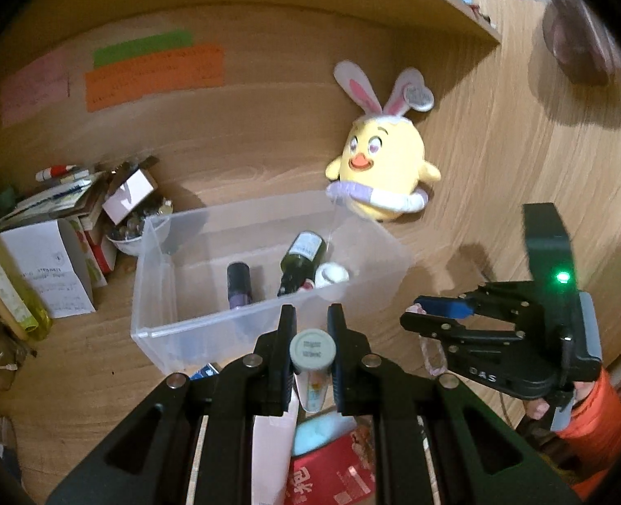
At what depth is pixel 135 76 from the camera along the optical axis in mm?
212

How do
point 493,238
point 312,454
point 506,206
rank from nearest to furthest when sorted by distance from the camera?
point 312,454 → point 506,206 → point 493,238

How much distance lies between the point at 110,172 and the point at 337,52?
0.405 m

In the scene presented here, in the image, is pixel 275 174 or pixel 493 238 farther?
pixel 275 174

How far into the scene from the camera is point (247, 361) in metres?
0.078

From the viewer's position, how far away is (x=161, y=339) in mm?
153

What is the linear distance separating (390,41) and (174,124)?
40.7cm

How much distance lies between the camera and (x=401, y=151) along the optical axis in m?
0.333

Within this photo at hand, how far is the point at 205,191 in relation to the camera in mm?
378

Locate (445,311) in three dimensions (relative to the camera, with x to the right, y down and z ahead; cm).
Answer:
(12.2, 5.4, 19.9)

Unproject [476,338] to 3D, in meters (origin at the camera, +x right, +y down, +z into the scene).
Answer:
(0.114, 0.059, 0.138)

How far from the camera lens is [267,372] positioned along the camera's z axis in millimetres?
77

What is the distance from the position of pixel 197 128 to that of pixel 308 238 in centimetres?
23.3

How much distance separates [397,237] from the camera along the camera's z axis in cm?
39.5

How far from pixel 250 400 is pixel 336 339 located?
0.040 m

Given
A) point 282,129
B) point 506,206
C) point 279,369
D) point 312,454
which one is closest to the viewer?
point 279,369

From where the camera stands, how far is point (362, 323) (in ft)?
0.862

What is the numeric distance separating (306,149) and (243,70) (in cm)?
18.2

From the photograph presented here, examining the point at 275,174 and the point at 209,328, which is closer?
the point at 209,328

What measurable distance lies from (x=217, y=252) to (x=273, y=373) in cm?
26.9

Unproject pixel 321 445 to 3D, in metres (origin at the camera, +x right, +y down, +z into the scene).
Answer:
(0.008, 0.146, 0.149)

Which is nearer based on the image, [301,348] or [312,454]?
[301,348]

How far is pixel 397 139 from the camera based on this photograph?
332mm
